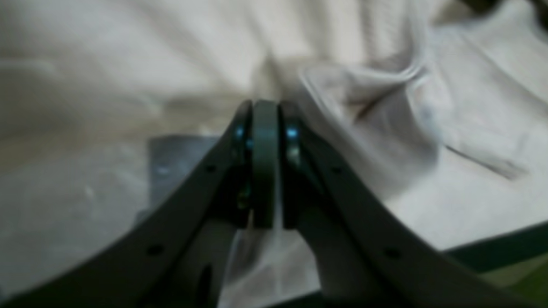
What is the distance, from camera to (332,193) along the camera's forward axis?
0.237ft

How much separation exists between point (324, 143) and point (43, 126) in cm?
10.3

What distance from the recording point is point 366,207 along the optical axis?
6.9 centimetres

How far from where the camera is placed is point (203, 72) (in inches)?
4.48

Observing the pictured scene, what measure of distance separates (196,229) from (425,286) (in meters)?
0.045

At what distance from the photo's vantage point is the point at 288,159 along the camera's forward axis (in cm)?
8.8

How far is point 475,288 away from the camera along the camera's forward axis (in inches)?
1.99

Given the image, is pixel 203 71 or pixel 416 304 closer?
pixel 416 304

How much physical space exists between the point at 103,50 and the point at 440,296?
0.121 m

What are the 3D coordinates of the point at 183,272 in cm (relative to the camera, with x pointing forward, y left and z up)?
(5.8, 1.8, -2.3)

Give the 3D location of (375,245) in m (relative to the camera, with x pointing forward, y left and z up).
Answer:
(0.059, -0.020, -0.018)

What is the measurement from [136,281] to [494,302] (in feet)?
0.193

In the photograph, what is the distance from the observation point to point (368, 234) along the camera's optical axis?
62 millimetres

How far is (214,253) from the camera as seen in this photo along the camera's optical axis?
7.6cm

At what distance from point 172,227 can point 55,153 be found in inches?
3.14

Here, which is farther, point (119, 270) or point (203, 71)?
point (203, 71)

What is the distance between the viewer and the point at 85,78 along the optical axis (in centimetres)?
10.6

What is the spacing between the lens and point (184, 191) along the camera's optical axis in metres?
0.074

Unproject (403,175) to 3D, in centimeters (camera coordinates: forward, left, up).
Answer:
(13.0, -5.7, -0.9)

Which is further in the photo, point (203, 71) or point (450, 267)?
point (203, 71)
